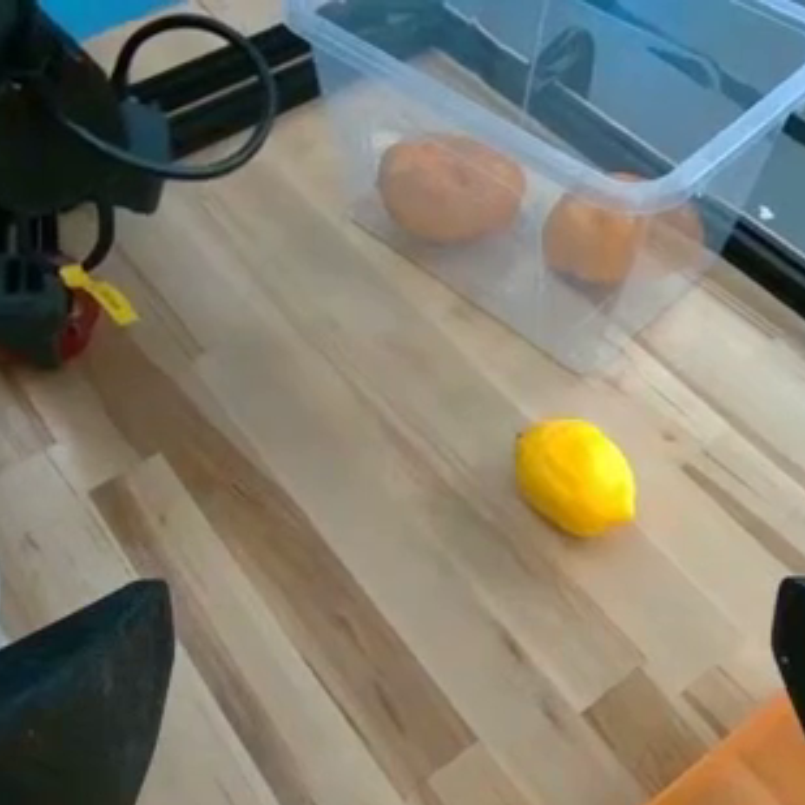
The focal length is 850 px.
the yellow lemon at <571, 465> physical width	0.06 m.
the orange bin z distance from camera	0.37 m.
